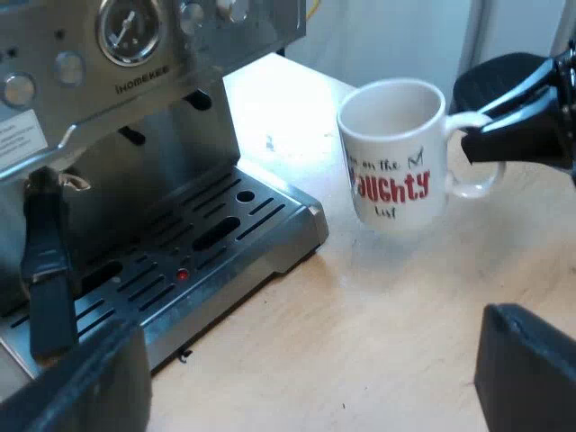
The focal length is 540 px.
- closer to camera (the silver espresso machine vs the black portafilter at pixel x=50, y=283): black portafilter
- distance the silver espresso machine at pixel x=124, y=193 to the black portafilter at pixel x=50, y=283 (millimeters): 223
